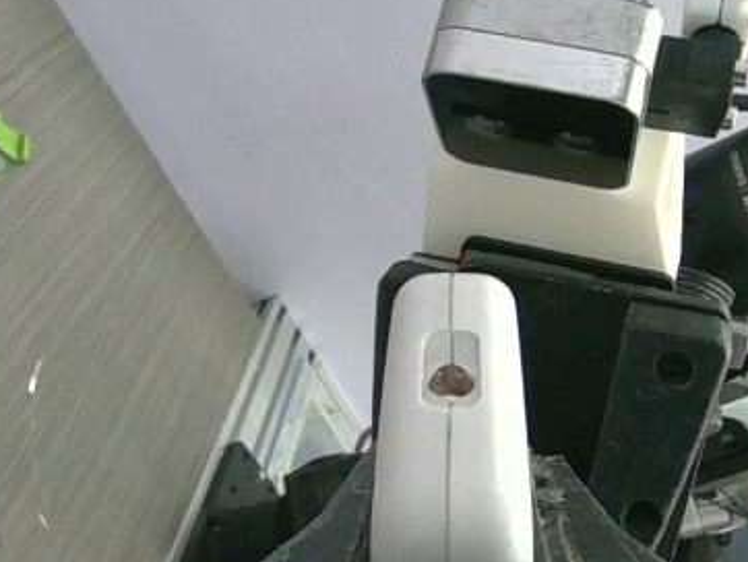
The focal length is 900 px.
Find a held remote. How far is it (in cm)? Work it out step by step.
Location: (449, 432)
Endpoints: (369, 554), (533, 559)
Size in pixels = sqrt((533 - 369)^2 + (559 - 554)^2) = 164 px
Physical size ≈ 1.6 cm
Depth = focal length * physical size / size in pixels = 900 * 1.6 / 164 = 8.8 cm
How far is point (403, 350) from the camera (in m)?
0.11
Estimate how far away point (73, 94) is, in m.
0.68
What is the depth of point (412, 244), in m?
0.86
